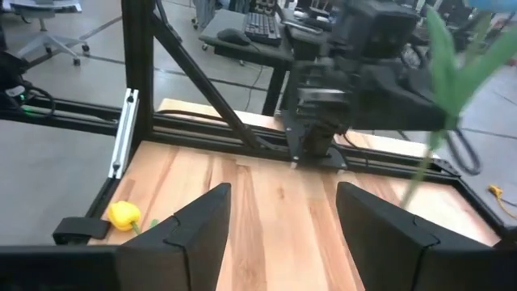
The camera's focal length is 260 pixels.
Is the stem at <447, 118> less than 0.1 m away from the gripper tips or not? No
